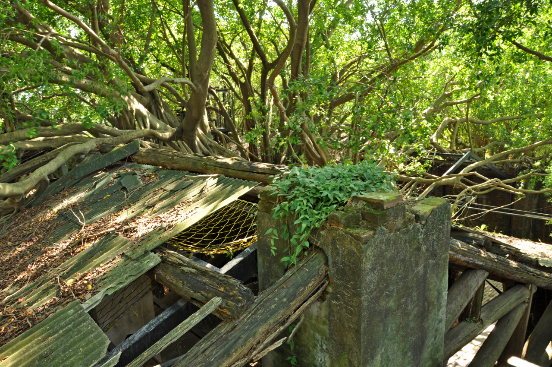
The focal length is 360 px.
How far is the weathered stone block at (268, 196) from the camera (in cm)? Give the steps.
Opposite edges: (259, 196), (277, 196)
Actual span ≈ 18.3 cm
Span in pixels = 277 − 259 = 18 px
Distance from the camera = focal length × actual span ÷ span in pixels = 360 × 18.3 ÷ 18 = 366.0 cm
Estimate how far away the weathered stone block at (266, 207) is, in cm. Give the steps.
Opposite edges: (258, 203), (274, 207)
Actual span ≈ 17.3 cm
Span in pixels = √((274 − 258)² + (207 − 203)²) = 16 px
Distance from the camera = focal length × actual span ÷ span in pixels = 360 × 17.3 ÷ 16 = 389.2 cm
